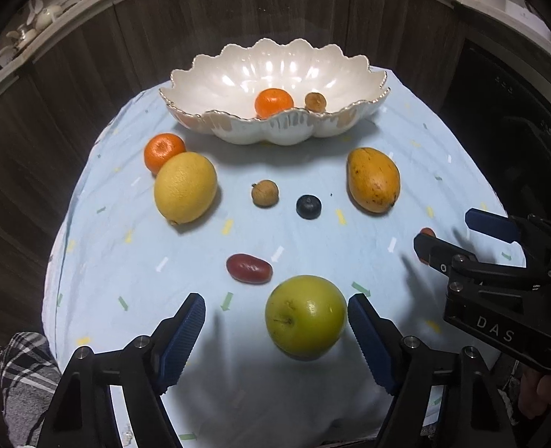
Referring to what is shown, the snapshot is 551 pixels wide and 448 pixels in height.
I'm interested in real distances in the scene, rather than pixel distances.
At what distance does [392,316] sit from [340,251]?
65 mm

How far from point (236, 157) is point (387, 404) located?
26.3cm

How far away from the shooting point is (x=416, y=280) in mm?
153

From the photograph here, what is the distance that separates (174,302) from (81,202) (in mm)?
200

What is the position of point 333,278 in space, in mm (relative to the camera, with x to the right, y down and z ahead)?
(42, 40, 161)

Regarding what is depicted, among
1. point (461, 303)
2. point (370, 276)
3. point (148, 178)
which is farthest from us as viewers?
point (148, 178)

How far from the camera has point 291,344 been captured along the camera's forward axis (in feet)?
0.363

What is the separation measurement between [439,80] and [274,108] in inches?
29.48

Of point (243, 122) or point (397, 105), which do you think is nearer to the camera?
point (243, 122)

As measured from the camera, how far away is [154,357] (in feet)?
0.201

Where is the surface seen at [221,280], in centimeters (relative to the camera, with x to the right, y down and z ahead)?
(-4.1, 4.2, 16.3)

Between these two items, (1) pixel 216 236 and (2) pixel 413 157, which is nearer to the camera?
(1) pixel 216 236

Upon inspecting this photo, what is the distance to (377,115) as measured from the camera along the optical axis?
0.274 metres

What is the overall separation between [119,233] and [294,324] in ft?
0.614

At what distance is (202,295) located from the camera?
157 mm

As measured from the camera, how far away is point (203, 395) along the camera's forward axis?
0.117 meters

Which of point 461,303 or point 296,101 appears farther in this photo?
point 296,101

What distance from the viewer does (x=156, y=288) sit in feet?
0.525

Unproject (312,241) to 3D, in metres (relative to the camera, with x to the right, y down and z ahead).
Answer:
(0.029, 0.014, 0.179)

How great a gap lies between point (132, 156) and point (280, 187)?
202mm

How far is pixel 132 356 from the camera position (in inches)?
2.28

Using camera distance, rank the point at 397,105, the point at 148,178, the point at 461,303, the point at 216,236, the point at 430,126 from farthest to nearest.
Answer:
the point at 397,105
the point at 430,126
the point at 148,178
the point at 216,236
the point at 461,303

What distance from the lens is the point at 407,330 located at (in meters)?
0.133
